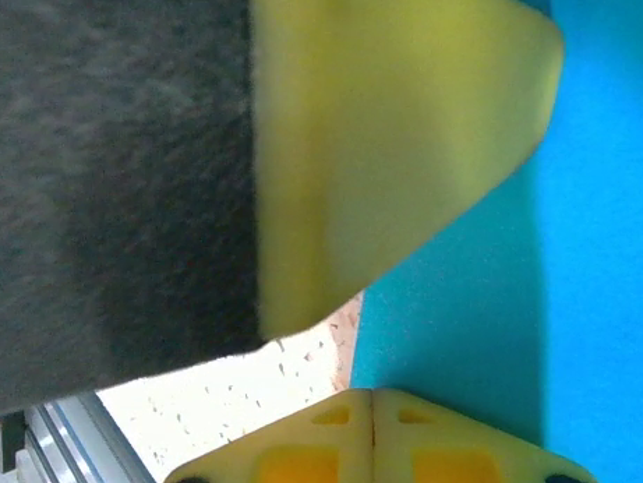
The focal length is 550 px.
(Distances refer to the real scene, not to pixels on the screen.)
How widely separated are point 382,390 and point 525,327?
2.7cm

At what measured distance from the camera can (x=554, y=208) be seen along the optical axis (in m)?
0.07

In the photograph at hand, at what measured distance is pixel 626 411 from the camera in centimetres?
6.5

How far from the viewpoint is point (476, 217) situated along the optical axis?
76 mm

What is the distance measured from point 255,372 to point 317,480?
5.2cm

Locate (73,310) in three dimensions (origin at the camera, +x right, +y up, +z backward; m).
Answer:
(-0.020, -0.005, -0.045)

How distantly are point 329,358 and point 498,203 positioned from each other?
0.157 ft

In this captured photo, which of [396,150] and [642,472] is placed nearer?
[396,150]

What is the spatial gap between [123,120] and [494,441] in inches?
2.38

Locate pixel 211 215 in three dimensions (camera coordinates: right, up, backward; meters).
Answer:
(-0.008, 0.002, -0.041)

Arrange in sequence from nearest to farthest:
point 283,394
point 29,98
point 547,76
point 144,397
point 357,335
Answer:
1. point 29,98
2. point 547,76
3. point 357,335
4. point 283,394
5. point 144,397

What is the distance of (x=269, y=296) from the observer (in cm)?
4.6

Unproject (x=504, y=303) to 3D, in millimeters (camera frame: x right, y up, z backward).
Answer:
(25, -9, -75)

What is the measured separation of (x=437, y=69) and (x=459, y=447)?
0.05m

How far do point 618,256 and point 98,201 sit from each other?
0.06 metres

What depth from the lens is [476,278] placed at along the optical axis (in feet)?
0.25

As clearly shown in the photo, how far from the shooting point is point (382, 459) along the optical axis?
0.07m

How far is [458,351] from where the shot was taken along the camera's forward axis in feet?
0.27

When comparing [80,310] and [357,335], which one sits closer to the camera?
[80,310]

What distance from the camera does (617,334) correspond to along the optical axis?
0.209 feet

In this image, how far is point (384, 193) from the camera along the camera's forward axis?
45mm

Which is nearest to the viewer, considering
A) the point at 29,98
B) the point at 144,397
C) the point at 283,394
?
the point at 29,98

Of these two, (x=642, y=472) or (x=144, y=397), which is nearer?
(x=642, y=472)
